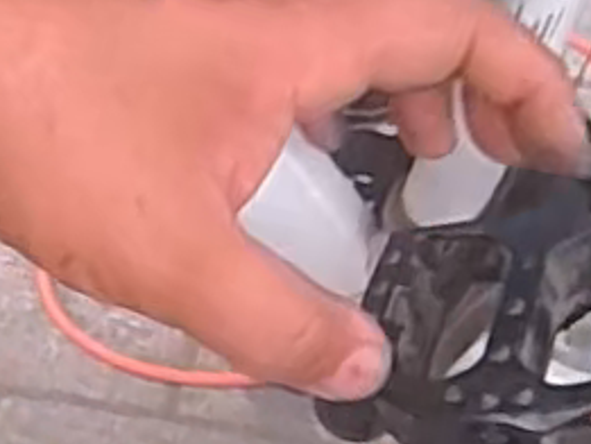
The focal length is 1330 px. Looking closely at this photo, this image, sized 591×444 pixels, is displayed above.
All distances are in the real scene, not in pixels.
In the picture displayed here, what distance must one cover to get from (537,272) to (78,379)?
2.001 feet

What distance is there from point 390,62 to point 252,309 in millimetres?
66

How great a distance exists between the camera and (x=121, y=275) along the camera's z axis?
0.983ft

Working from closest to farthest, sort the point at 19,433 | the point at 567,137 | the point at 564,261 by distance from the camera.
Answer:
the point at 567,137 < the point at 564,261 < the point at 19,433

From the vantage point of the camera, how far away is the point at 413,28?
0.31 metres

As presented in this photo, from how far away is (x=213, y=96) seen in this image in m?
0.30

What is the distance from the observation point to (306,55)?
30.9cm

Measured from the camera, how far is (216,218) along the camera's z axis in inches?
11.98

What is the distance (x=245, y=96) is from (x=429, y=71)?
45 mm

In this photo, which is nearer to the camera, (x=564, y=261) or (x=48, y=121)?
(x=48, y=121)

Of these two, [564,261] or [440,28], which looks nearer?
[440,28]

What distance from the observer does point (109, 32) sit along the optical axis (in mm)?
300

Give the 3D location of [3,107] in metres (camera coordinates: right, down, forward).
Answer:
(-0.064, -0.025, 0.291)

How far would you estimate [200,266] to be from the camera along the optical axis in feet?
0.99

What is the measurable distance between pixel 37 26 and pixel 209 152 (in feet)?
0.16

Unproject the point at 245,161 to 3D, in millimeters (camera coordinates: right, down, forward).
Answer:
(-12, -14, 311)

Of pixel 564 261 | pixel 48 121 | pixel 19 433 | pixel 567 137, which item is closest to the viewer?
pixel 48 121

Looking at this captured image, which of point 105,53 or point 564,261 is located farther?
point 564,261

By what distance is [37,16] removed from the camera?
0.990 ft

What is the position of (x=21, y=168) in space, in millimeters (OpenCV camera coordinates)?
(-61, -12, 293)

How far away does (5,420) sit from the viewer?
0.93m

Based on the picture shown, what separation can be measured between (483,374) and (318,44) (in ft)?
0.37

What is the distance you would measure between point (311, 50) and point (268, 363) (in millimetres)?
74
